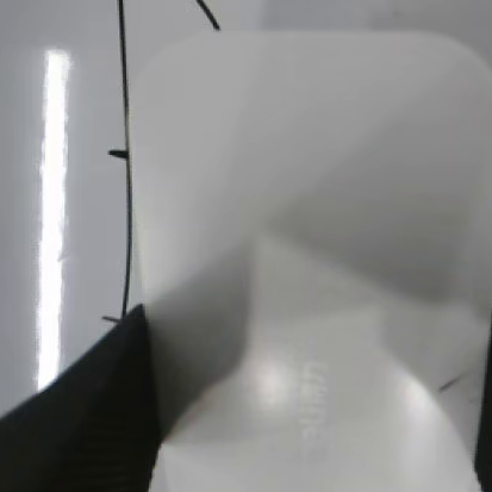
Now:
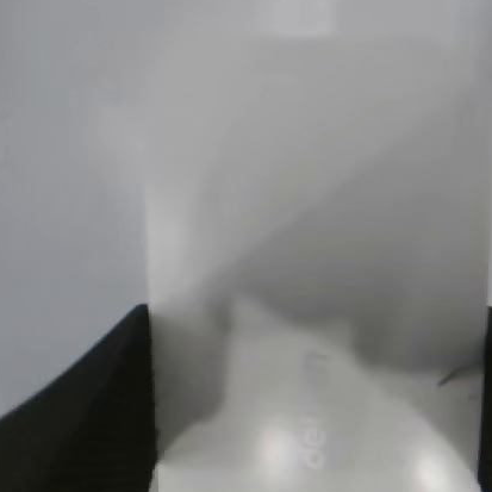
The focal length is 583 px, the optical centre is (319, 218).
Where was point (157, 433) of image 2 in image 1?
on the gripper
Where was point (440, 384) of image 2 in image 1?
moved
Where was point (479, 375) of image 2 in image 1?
on the gripper
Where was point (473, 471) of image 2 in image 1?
moved
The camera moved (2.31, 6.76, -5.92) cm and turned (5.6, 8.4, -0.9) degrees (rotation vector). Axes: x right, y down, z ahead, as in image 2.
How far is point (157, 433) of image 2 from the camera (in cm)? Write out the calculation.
In image 1: it moves with the camera, so can't triangulate
Estimated depth ≈ 10.7 cm
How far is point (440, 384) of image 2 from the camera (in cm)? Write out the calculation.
In image 1: it moved, so can't triangulate
Estimated depth ≈ 10.9 cm
